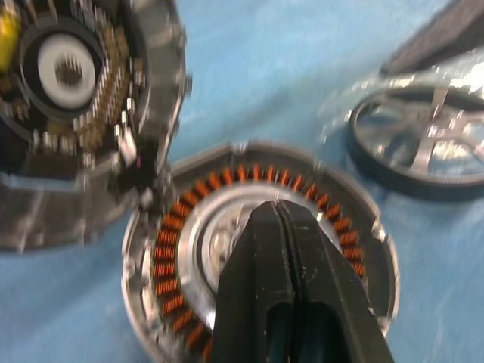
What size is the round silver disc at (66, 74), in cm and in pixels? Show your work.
Actual size ≈ 1.8 cm
Opposite edges: (64, 35), (69, 108)
Size in pixels = √((69 - 64)² + (108 - 35)²) = 73 px
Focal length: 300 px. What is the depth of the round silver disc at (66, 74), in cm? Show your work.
Depth = focal length × actual size / size in pixels = 300 × 1.8 / 73 = 7.4 cm
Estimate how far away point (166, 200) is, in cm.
11.5
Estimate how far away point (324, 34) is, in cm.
24.0
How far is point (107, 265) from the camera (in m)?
0.125
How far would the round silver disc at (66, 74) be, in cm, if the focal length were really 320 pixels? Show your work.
Depth = focal length × actual size / size in pixels = 320 × 1.8 / 73 = 7.9 cm
